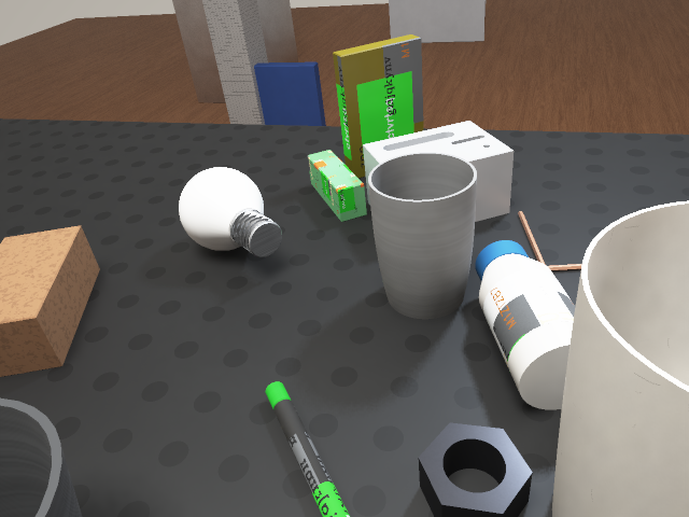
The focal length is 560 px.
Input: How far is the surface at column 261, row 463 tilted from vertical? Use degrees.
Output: about 90 degrees
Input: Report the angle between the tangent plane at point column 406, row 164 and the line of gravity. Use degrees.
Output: about 0 degrees
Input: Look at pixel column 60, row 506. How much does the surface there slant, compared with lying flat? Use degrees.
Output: about 80 degrees
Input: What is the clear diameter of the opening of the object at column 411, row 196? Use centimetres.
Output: about 5.4 cm
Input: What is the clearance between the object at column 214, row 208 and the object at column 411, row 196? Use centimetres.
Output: about 6.9 cm
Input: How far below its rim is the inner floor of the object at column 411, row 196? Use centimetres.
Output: about 7.9 cm
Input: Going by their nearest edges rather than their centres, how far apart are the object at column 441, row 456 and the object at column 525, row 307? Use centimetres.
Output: about 2.6 cm
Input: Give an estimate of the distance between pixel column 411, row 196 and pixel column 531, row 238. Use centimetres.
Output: about 9.7 cm
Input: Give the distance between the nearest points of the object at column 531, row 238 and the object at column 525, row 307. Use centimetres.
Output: about 2.4 cm
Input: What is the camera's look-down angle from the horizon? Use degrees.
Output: about 34 degrees
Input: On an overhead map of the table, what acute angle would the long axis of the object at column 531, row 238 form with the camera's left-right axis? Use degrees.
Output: about 88 degrees
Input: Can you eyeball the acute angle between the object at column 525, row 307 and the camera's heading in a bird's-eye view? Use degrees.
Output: about 1 degree
